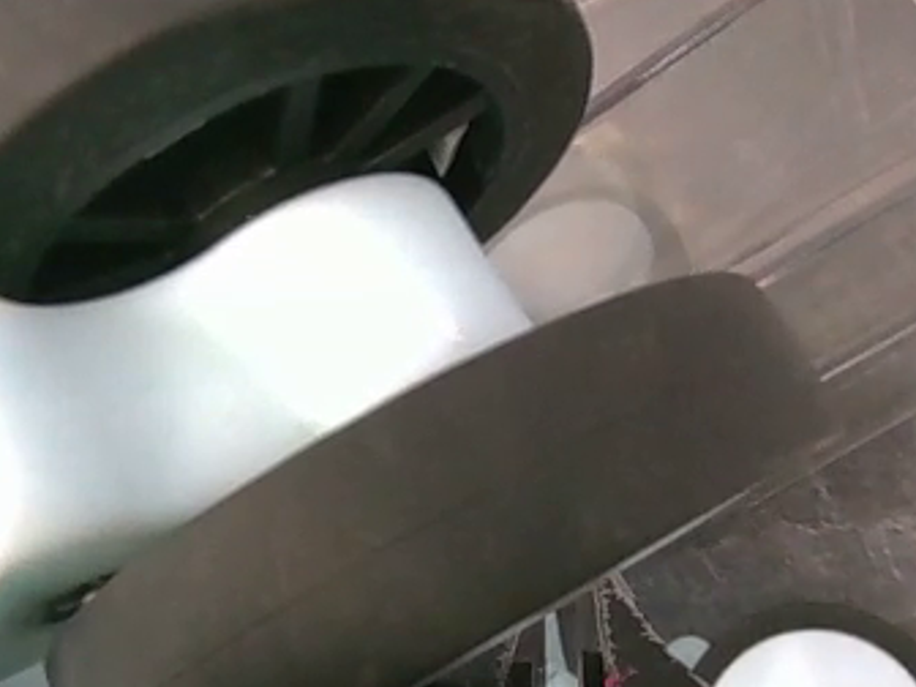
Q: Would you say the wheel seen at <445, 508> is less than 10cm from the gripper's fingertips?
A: yes
